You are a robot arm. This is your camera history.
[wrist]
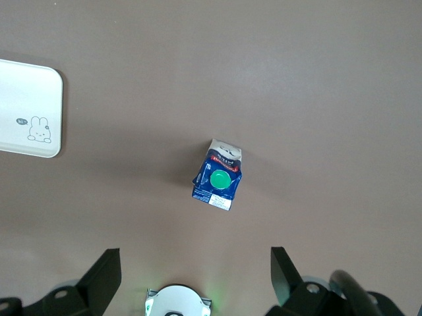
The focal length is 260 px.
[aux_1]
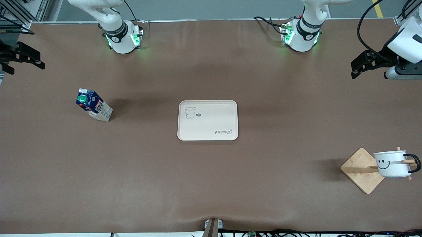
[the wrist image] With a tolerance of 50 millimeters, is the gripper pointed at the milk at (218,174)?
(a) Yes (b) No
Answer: (a) Yes
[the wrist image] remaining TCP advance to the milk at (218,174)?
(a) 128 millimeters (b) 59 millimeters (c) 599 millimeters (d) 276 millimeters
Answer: (d) 276 millimeters
